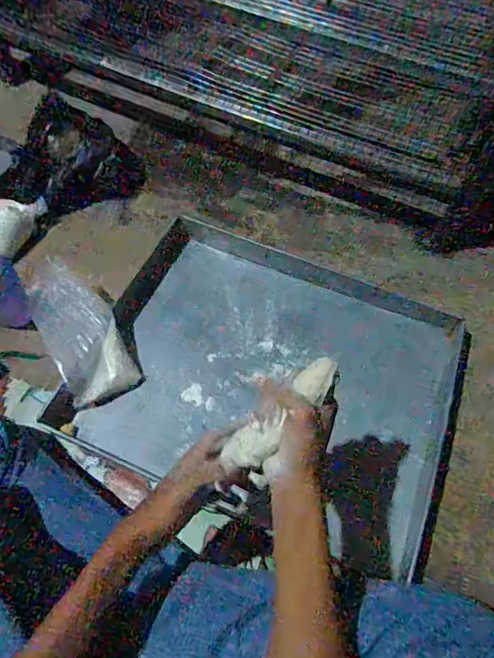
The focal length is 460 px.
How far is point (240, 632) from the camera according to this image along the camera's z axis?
0.465 m

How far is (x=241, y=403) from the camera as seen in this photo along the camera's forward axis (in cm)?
69.4

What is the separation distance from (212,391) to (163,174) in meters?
0.398

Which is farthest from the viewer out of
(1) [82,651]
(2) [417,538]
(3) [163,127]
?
(3) [163,127]

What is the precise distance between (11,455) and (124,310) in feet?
0.857

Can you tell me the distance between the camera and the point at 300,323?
75.1 centimetres

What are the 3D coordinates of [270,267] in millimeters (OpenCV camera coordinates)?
(41, -106, 795)

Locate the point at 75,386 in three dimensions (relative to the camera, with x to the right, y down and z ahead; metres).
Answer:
(-0.244, 0.083, 0.654)

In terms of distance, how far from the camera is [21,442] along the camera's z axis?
562 mm

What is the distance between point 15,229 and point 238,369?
0.447 metres

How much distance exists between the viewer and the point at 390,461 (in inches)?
25.76

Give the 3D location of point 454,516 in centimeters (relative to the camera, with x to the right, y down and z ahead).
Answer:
(27.0, 24.4, 59.9)

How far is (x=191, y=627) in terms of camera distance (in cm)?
46.4

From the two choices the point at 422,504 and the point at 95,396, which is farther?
the point at 95,396

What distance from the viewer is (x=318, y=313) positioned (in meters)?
0.750

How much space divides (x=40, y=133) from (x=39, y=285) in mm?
270

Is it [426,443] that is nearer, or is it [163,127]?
[426,443]

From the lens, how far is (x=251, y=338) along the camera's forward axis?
2.447ft

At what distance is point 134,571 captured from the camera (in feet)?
1.576

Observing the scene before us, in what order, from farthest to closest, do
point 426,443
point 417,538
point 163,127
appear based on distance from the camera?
point 163,127, point 426,443, point 417,538

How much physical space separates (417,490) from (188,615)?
0.327m

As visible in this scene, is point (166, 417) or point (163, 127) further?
point (163, 127)

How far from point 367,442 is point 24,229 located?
2.180ft
